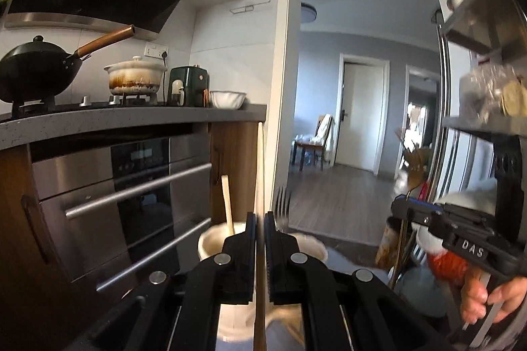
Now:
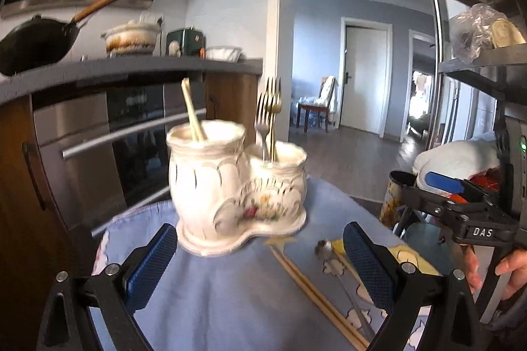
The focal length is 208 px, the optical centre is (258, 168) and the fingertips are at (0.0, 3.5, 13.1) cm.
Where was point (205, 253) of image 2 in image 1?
[231, 339]
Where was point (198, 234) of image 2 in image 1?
[226, 325]
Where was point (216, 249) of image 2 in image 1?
[241, 336]
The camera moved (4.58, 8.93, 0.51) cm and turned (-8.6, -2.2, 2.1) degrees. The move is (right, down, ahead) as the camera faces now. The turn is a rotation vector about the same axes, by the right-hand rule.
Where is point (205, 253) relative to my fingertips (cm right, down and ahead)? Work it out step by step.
Same point in image 1: (231, 339)
Lens distortion: significant, but it mostly cancels in the depth
Without the rotation = (231, 339) rotated by (8.6, 2.2, -2.1) degrees = (246, 292)
Shift in x = 246 − 205 = 41 px
Pixels from centre = 246 − 258 = -12 px
Depth = (focal length × move right − pixels from centre × move ahead) ÷ shift = (208 × 4.58 − (-12) × 0.51) ÷ 41 = (952.64 − (-6.12)) ÷ 41 = 958.76 ÷ 41 = 23.4 cm
Right of the camera ≈ -6.5 cm
Down from the camera ≈ 10.4 cm
From the fingertips = (right, down, depth) − fingertips = (-6.5, 10.4, 23.4) − (0.0, 3.5, 13.1) = (-6.5, 6.9, 10.3) cm
Between the fingers? no
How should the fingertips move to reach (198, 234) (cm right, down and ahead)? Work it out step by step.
Same point in image 1: (226, 325)
Lens distortion: too large to triangulate
Depth ≈ 22.7 cm
Right of the camera ≈ -7.0 cm
Down from the camera ≈ 7.7 cm
From the fingertips = (right, down, depth) − fingertips = (-7.0, 7.7, 22.7) − (0.0, 3.5, 13.1) = (-7.0, 4.2, 9.6) cm
Between the fingers? no
